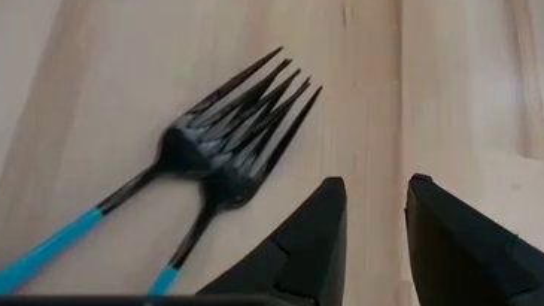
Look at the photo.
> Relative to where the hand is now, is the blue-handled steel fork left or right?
left
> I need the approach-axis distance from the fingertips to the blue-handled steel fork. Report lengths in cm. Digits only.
5.7
